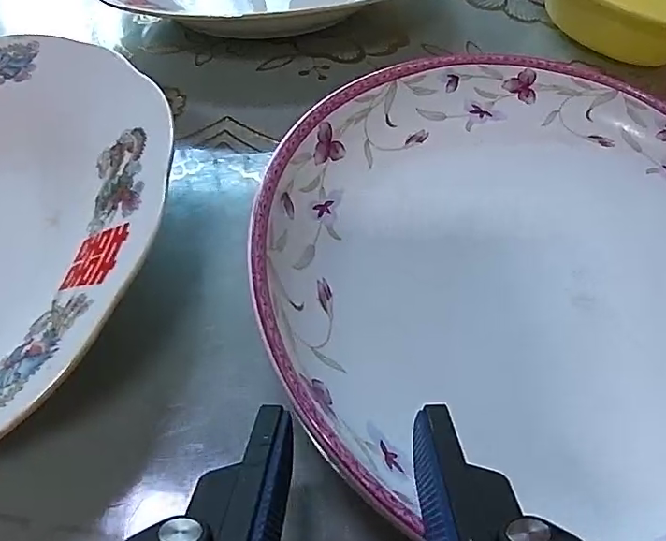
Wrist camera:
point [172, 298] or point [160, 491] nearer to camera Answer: point [160, 491]
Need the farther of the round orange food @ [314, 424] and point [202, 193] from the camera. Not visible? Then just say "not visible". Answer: not visible
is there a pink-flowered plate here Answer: Yes.
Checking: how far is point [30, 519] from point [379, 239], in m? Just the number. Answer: 0.137
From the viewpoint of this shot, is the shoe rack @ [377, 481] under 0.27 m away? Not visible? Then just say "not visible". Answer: not visible
